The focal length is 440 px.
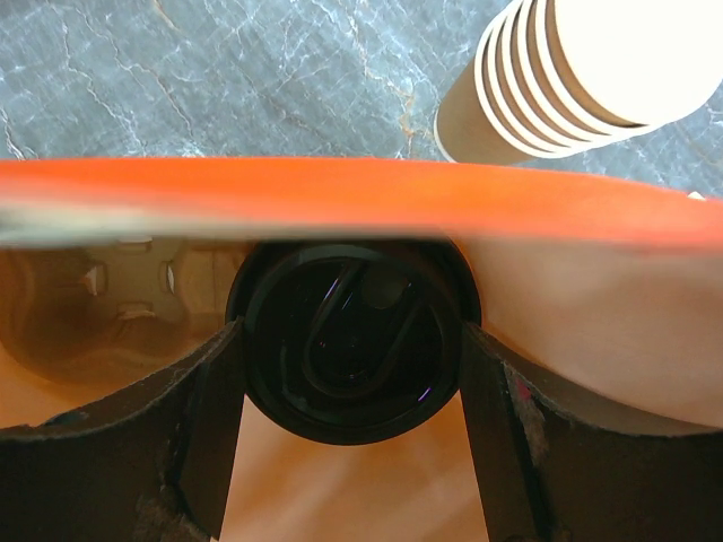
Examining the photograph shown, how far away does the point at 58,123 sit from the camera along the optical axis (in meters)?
0.268

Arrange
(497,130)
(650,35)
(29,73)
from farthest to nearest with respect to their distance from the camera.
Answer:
(29,73) > (497,130) > (650,35)

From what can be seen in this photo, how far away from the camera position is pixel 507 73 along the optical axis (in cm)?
21.2

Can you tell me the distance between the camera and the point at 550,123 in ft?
0.696

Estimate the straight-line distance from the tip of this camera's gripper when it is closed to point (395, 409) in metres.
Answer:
0.029

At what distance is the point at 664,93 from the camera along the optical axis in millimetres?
184

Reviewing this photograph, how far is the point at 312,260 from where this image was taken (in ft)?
0.438

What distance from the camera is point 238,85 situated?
294 millimetres

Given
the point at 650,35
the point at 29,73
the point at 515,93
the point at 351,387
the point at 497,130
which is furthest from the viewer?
the point at 29,73

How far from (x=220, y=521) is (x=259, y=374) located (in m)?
0.043

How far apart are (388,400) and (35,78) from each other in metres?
0.286

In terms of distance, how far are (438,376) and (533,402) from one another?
0.066 m

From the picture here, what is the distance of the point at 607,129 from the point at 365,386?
15.8cm

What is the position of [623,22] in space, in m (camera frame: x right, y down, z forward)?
(0.108, -0.103, 0.179)

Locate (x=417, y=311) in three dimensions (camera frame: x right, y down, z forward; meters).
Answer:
(0.019, 0.013, 0.144)

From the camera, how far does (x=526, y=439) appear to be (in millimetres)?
87

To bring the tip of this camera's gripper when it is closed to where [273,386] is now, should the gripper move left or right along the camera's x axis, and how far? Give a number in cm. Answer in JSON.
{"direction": "left", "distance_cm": 2.6}

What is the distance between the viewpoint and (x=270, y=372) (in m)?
0.143

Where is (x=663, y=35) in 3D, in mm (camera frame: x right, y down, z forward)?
(127, -99, 183)

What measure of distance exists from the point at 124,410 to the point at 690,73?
23.9cm

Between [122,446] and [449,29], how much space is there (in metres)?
0.354

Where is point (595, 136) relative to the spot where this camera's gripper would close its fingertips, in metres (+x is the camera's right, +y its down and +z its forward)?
(0.114, -0.085, 0.058)

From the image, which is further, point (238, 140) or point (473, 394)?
point (238, 140)

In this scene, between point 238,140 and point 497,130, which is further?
point 238,140

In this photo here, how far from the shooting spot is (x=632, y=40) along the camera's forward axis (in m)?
0.180

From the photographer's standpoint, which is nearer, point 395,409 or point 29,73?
point 395,409

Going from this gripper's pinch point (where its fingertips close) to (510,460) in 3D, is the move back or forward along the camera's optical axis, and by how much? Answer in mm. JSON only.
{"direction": "back", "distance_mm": 52}
